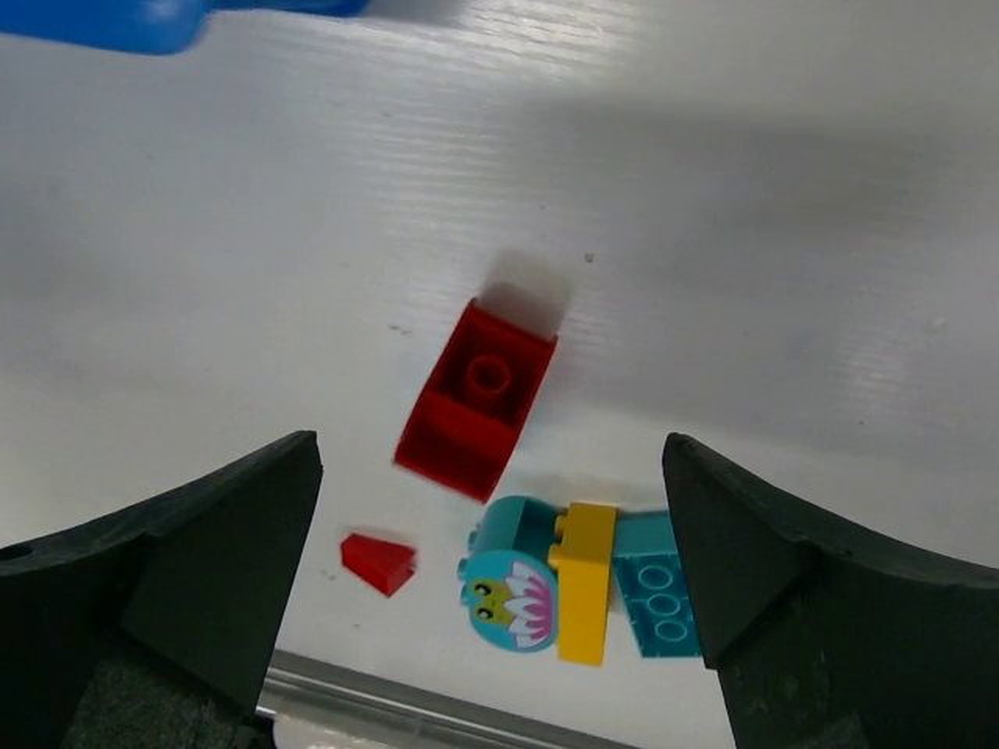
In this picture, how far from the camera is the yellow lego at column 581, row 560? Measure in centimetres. Roughly 23.1 centimetres.
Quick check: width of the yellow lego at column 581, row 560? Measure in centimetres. Roughly 2.0 centimetres.
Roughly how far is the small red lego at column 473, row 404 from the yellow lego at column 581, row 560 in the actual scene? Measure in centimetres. Roughly 8.5 centimetres.
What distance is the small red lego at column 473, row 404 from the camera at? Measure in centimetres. Roughly 18.5 centimetres.
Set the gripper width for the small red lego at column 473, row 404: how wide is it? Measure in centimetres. Roughly 3.1 centimetres.
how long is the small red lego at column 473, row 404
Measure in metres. Roughly 0.054 metres.
